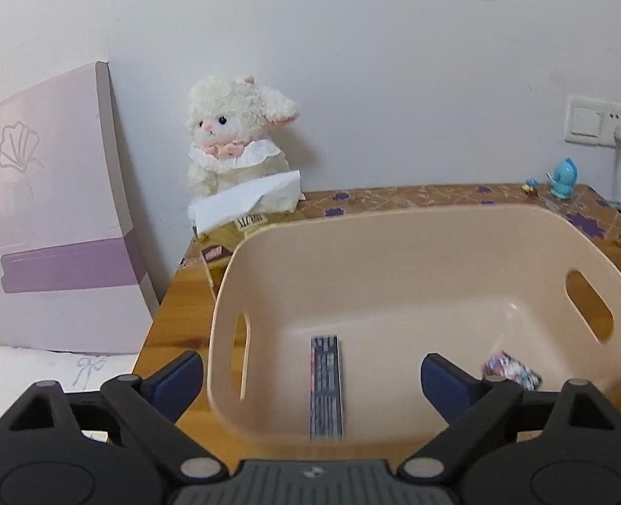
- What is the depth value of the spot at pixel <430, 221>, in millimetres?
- 326 millimetres
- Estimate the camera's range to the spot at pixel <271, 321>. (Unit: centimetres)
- 35.1 centimetres
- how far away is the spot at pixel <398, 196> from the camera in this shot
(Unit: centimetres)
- 60.5 centimetres
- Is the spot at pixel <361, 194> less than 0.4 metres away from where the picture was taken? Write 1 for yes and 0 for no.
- 0
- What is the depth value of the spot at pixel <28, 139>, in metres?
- 0.515 metres
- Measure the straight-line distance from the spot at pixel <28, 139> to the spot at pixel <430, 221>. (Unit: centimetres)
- 65.9 centimetres
